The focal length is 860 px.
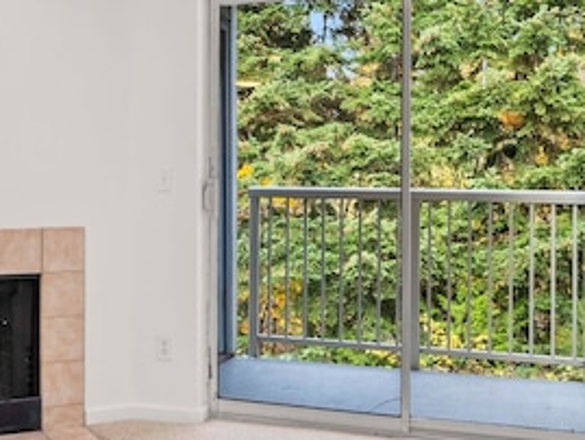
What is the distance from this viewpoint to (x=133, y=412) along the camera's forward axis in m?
3.61

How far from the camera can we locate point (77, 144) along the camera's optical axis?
3461 mm

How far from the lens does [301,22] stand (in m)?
3.85

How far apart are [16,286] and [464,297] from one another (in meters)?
2.40

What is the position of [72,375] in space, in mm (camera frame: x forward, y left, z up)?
(3430, 897, -637)

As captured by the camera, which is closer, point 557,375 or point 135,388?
point 135,388

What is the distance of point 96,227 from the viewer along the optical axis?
352cm

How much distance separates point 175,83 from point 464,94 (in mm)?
1555

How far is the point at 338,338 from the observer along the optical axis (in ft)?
15.1

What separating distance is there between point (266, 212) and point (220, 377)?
0.96m

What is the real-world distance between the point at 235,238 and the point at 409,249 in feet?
3.22

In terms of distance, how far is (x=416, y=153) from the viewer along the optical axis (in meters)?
4.25

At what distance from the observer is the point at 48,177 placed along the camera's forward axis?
3.39 metres

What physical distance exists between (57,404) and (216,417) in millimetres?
701

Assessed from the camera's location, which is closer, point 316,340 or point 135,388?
point 135,388

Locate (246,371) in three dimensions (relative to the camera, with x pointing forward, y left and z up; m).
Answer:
(4.36, 0.24, -0.76)

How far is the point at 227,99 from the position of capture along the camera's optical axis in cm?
406

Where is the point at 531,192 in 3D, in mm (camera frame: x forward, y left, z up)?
(4579, -1186, 140)

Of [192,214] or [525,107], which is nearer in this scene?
[192,214]

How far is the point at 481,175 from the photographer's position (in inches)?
179

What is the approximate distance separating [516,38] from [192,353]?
7.41 feet
